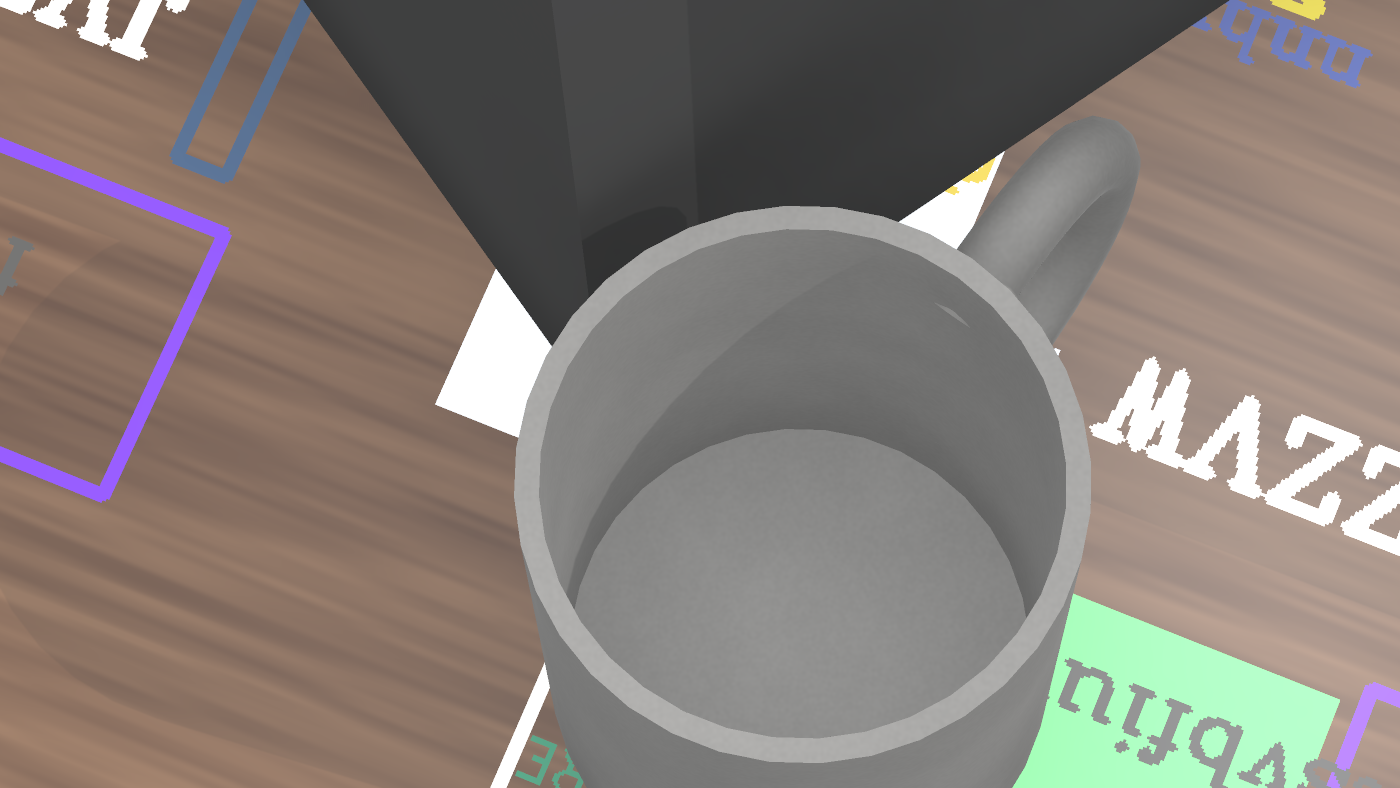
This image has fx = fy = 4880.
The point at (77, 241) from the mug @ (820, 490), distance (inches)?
4.4 inches
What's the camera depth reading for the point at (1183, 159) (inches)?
27.4 inches
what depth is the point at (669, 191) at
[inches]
24.2 inches
